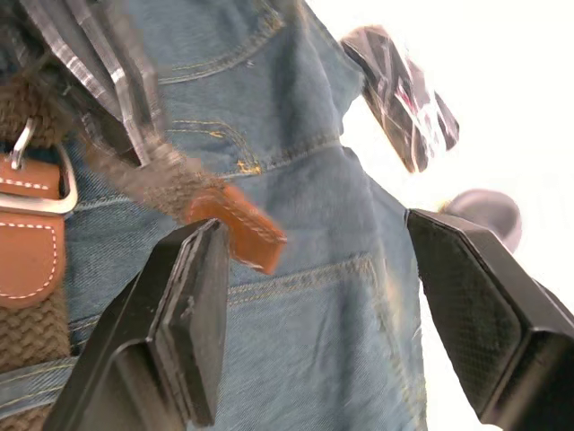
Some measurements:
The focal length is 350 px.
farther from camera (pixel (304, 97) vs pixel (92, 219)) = pixel (304, 97)
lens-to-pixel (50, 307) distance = 13 cm
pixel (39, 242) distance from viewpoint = 13 cm
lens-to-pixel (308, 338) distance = 23 cm
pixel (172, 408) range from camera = 7 cm
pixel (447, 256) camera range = 8 cm
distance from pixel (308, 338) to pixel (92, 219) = 15 cm
